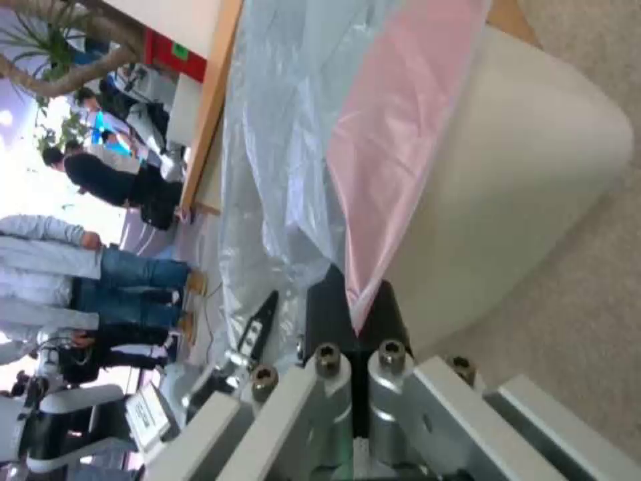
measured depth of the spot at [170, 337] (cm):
235.6
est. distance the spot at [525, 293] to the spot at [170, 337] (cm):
239.9
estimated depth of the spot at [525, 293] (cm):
45.6
